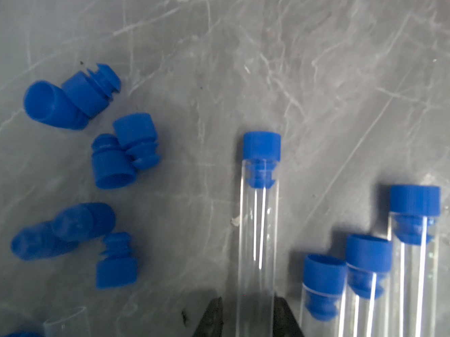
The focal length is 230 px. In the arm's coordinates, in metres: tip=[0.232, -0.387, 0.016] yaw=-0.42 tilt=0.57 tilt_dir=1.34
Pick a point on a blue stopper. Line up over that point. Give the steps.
Blue stopper: pixel (114, 172)
Going straight down, the gripper lands at: (253, 306)
Offset right in the picture: about -0.055 m
Offset up in the picture: about 0.054 m
Picture right, in the arm's axes = (cos(yaw), sin(yaw)) = (cos(-0.42), sin(-0.42)) = (0.913, -0.408)
Picture up, in the arm's axes = (-sin(yaw), cos(yaw)) = (0.408, 0.913)
Move = offset right * picture right + offset up * picture up = -0.055 * (0.913, -0.408) + 0.054 * (0.408, 0.913) = (-0.028, 0.072) m
Target = tip + move = (0.232, -0.387) + (-0.028, 0.072) = (0.204, -0.315) m
Distance to move = sqrt((-0.028)^2 + 0.072^2) = 0.077 m
Lined up before the move (within 0.02 m)? 0.077 >= 0.02, so no
